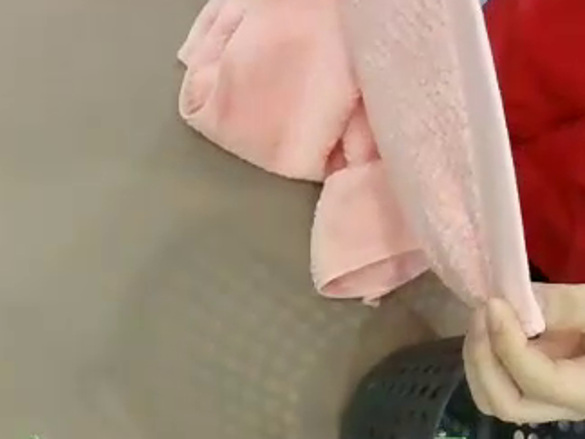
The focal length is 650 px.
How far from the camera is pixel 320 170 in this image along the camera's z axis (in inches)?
24.77

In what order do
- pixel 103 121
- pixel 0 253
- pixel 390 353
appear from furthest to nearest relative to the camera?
pixel 390 353
pixel 103 121
pixel 0 253

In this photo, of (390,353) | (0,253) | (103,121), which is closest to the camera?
(0,253)

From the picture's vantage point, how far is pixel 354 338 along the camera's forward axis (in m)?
0.646

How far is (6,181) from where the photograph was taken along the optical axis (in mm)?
543

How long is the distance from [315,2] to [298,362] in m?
0.343

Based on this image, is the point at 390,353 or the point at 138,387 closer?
the point at 138,387

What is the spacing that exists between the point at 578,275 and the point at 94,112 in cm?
56.2

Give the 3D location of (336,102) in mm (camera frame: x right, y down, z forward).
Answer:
(42, -110, 607)

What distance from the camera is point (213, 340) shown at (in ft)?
1.948

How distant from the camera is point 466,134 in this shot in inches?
12.87

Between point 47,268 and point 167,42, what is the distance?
9.66 inches

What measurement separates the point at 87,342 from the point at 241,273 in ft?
0.514

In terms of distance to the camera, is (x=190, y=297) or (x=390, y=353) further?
(x=390, y=353)

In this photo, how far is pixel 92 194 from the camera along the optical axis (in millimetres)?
571

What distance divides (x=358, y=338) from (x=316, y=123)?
21.6cm

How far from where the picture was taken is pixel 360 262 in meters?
0.596

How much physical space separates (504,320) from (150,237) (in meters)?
0.358

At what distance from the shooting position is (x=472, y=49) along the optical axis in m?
0.302

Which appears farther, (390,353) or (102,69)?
(390,353)

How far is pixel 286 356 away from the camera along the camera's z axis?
2.026ft

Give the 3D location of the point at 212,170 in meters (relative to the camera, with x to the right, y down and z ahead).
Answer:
(-0.075, -0.047, 0.615)

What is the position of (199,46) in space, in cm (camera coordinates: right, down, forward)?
(-8.8, -17.2, 62.6)
